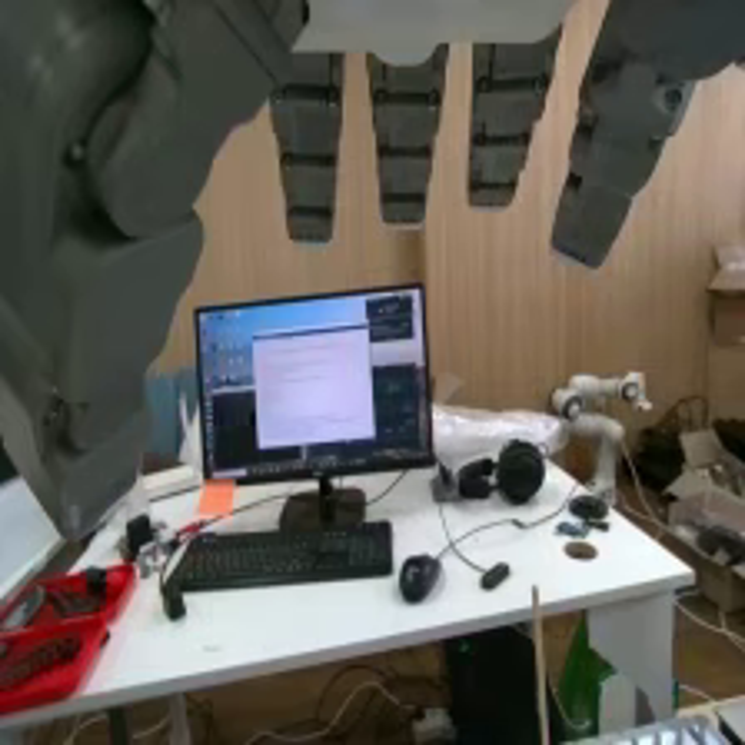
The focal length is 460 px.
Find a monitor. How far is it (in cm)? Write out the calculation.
Pixel: (314, 387)
Endpoints: (200, 415), (429, 400)
Apparent size = sqrt((429 - 200)^2 + (415 - 400)^2) = 229 px
Physical size ≈ 53.4 cm
Depth = focal length * physical size / apparent size = 460 * 53.4 / 229 = 107.3 cm
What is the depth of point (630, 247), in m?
2.783
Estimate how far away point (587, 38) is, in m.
2.594
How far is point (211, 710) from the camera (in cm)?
164.2
